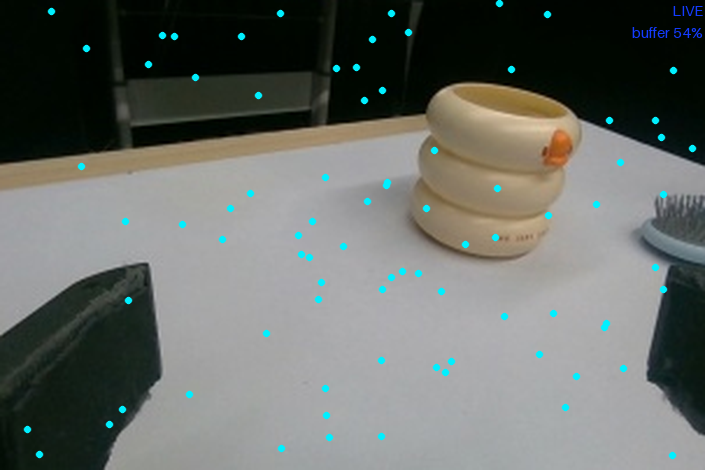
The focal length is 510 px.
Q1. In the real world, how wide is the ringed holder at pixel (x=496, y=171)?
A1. 9.7 centimeters

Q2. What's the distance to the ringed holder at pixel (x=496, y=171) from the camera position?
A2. 31.7 centimeters

